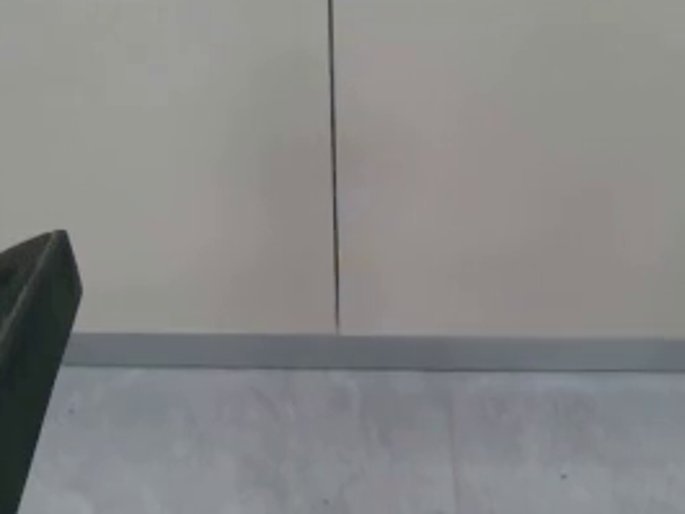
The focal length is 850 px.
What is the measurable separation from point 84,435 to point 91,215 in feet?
0.96

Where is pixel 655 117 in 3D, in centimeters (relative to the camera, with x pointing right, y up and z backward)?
(26.5, 11.8, -71.7)

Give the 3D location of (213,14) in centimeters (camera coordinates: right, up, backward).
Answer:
(-10.3, 19.2, -66.8)

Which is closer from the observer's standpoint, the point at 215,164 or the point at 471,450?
the point at 215,164

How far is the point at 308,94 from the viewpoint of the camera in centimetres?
71.3

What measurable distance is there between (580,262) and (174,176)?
40.2 cm

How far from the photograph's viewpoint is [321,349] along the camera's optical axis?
1.01m

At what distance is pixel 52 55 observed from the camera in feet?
2.29

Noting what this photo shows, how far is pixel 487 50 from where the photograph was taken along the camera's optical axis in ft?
2.23

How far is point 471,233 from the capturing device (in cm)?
81.3

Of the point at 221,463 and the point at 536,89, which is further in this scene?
the point at 221,463

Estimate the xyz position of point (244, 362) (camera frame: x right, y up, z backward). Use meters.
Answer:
(-0.122, -0.131, -1.028)

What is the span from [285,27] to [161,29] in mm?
100

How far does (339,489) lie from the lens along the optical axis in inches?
35.19

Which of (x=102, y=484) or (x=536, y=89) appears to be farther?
(x=102, y=484)

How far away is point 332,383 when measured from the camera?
101.9cm

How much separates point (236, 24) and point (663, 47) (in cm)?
34.0

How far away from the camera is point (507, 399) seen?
988mm

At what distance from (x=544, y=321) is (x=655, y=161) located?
218 millimetres

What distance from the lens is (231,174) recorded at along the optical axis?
77.4 cm

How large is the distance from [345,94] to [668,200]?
316 millimetres
